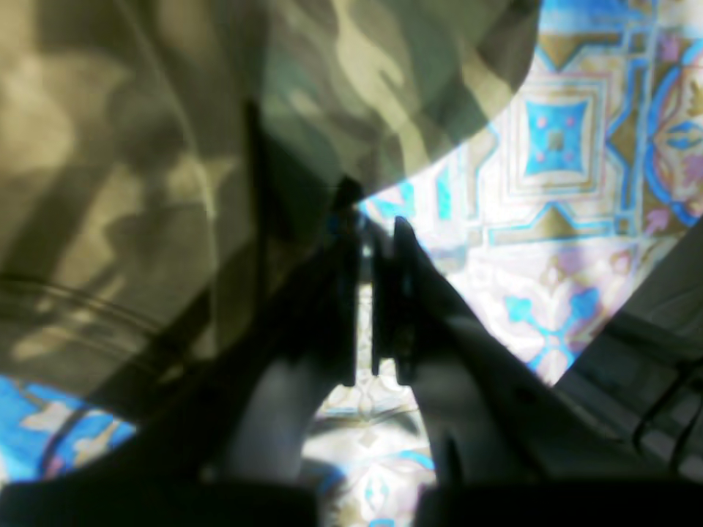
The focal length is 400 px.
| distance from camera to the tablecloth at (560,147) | 16.1 cm |
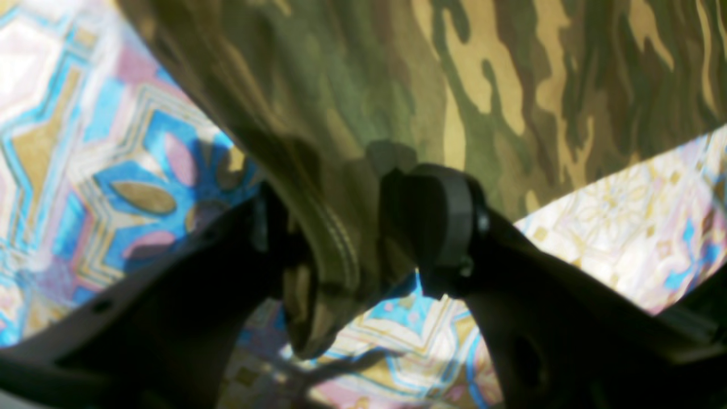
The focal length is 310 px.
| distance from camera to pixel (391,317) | 12.5 cm |
